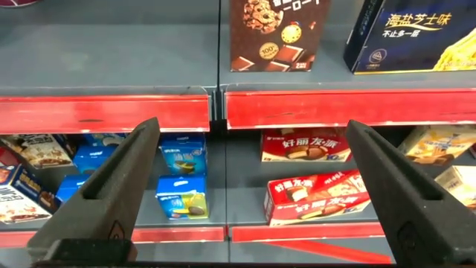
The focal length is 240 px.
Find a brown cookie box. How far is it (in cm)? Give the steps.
Position in the image: (277, 26)
Opposite edges: (231, 35), (320, 35)
Apparent size = 320 − 231 = 89 px
Physical size ≈ 8.8 cm
Depth = focal length × physical size / apparent size = 240 × 8.8 / 89 = 23.7 cm
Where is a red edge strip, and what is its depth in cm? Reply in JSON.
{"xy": [13, 239], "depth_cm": 54.7}
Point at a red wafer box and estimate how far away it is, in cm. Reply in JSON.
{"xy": [316, 196], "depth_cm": 50.0}
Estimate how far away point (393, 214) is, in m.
0.09
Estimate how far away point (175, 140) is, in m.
0.53
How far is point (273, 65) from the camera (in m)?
0.27
